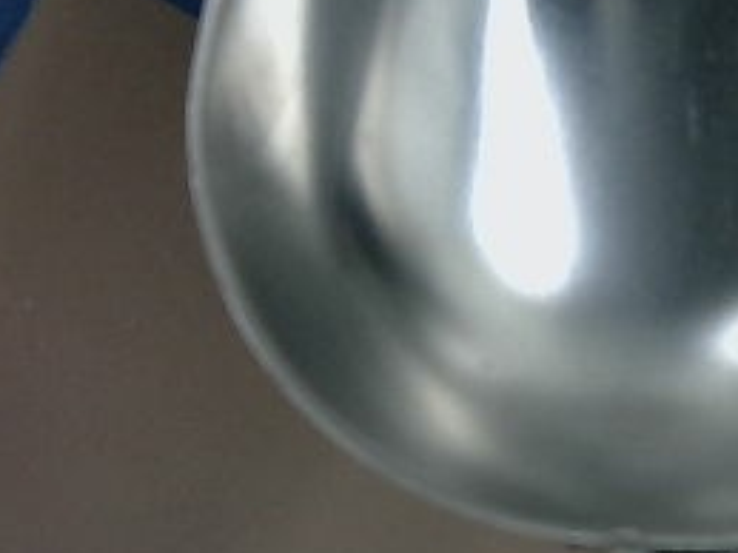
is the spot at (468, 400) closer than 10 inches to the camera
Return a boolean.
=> true
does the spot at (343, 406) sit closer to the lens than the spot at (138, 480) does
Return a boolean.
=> true
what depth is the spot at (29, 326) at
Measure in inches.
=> around 13.5 inches
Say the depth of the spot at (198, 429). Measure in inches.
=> around 13.4 inches
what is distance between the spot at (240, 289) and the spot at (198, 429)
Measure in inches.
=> around 8.1 inches
